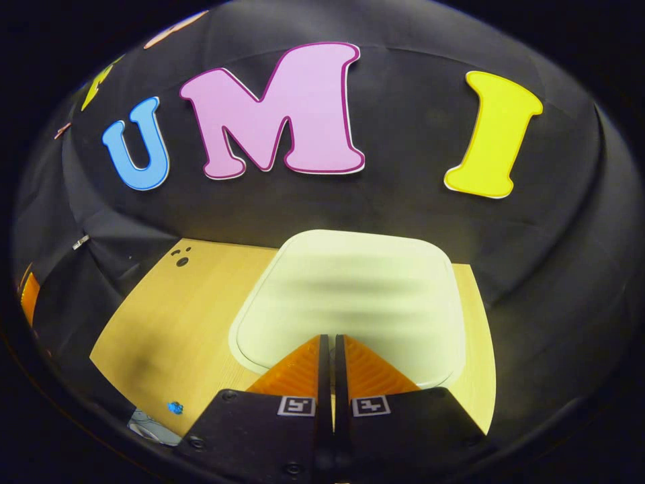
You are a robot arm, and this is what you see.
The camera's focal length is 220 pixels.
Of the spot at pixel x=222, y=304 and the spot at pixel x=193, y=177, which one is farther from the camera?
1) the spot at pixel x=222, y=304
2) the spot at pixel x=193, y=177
1)

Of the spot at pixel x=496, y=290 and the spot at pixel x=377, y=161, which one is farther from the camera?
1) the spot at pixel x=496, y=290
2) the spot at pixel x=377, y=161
1)

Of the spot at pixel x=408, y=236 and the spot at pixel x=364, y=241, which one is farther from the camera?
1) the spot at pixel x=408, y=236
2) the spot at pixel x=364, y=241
1)

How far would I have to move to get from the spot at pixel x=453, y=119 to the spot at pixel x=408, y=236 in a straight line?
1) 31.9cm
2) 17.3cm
1)

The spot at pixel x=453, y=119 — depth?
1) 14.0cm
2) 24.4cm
2)

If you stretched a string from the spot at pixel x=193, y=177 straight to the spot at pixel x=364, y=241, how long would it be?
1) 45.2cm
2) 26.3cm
1)

